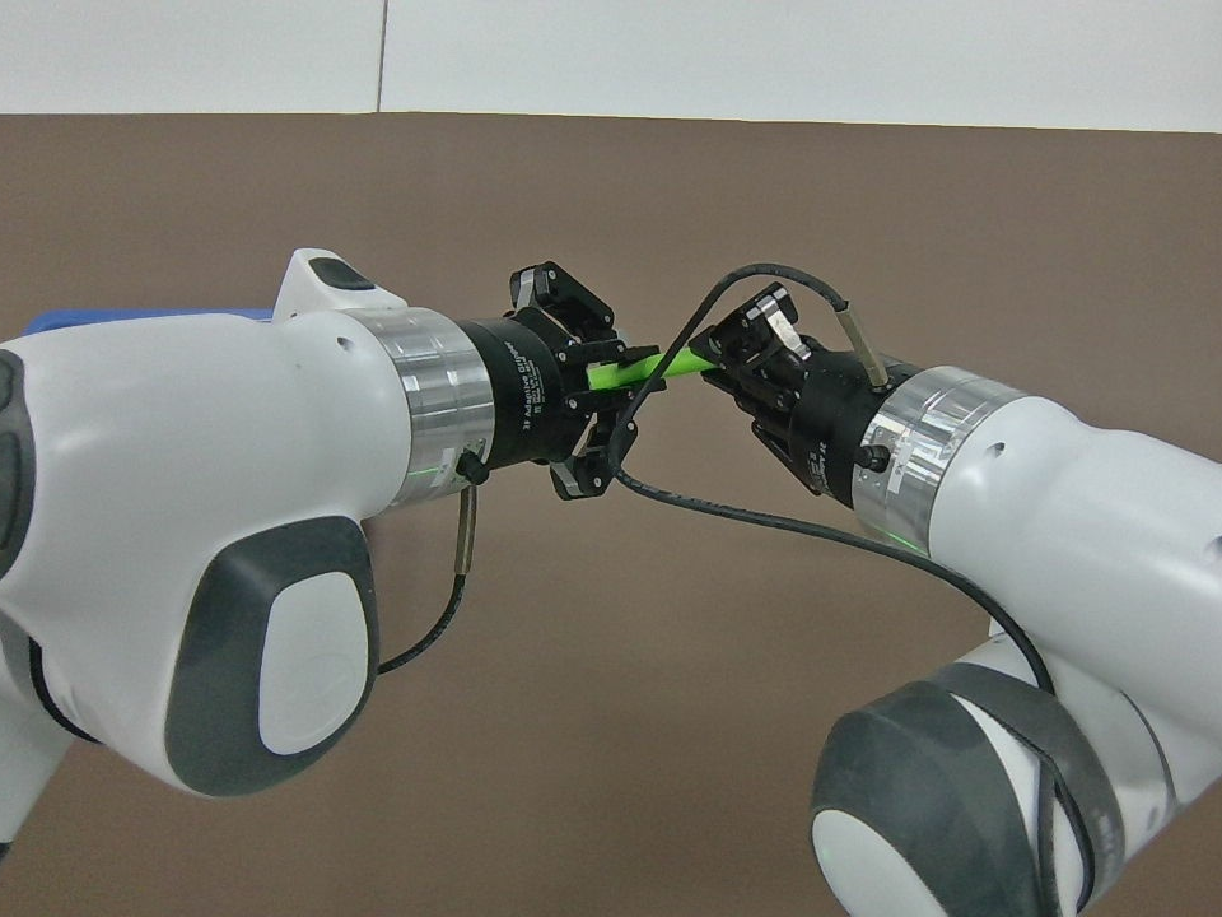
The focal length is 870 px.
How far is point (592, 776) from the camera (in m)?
0.831
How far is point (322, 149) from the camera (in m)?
0.925
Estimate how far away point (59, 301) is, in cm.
89.2
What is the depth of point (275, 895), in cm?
81.3
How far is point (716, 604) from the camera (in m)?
0.859
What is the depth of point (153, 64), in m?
0.936
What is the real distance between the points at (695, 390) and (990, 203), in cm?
37.4
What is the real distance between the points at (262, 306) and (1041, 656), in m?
0.846
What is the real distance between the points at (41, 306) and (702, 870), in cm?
87.2
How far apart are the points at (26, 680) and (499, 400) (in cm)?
21.2
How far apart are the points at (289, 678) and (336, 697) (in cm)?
2.6
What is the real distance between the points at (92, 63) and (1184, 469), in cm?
115.1
